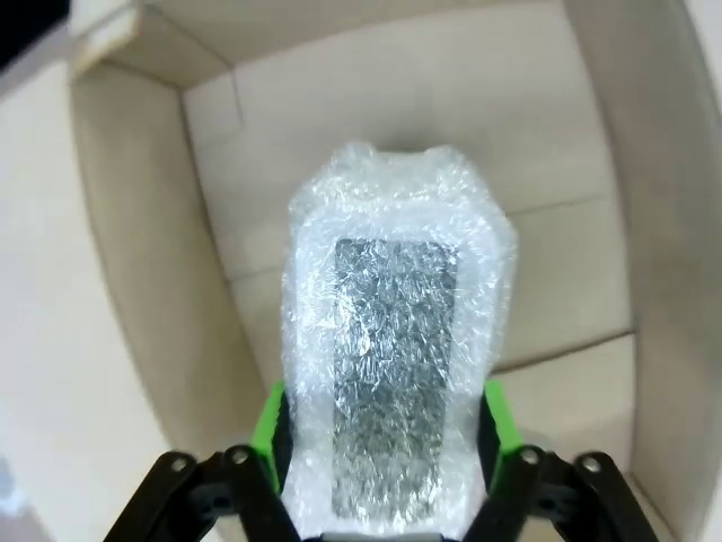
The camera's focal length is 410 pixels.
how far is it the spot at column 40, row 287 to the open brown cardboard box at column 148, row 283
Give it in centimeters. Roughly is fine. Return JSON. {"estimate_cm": 5}
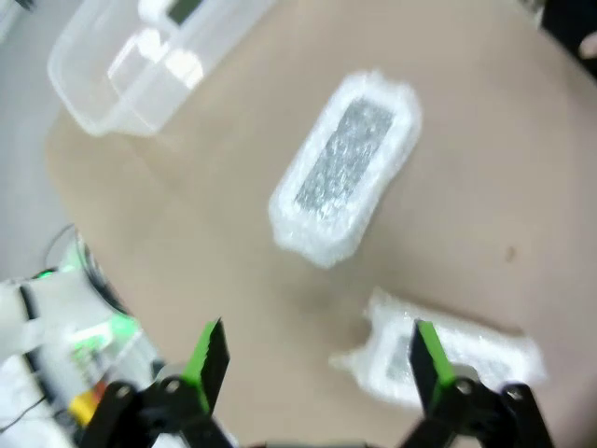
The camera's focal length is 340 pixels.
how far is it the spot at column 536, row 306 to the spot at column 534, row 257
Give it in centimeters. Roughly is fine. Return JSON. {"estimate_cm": 5}
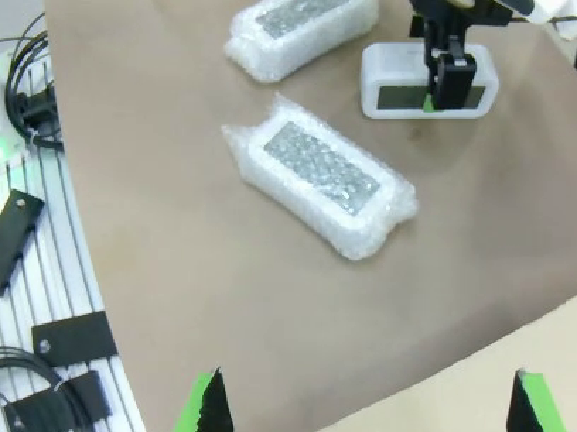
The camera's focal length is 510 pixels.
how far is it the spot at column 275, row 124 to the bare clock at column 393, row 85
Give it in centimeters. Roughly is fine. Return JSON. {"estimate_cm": 12}
